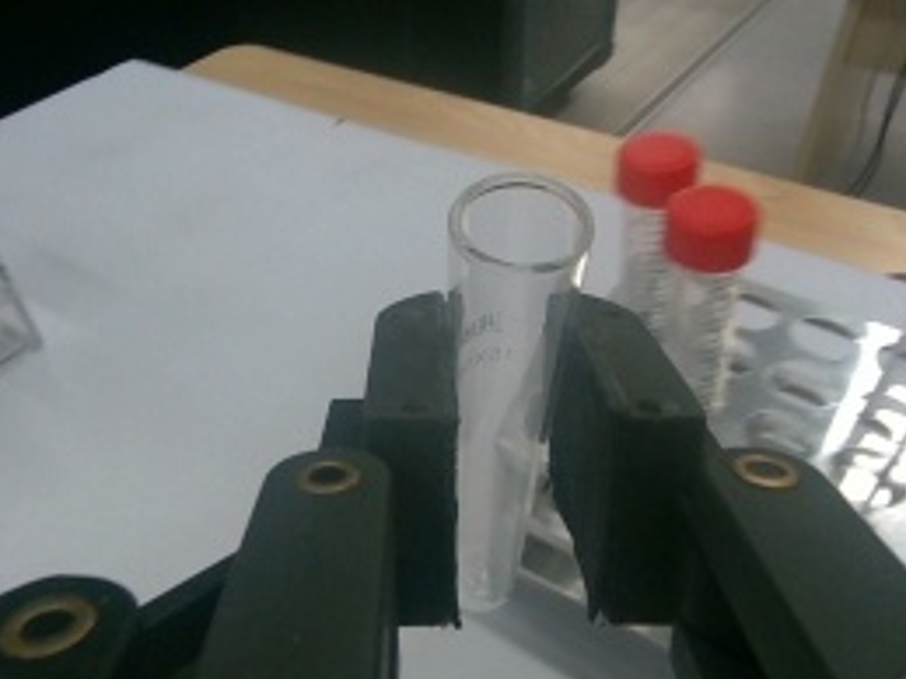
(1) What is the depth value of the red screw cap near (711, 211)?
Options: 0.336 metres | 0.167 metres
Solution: 0.167 metres
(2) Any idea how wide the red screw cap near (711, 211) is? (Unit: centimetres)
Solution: 1.8 centimetres
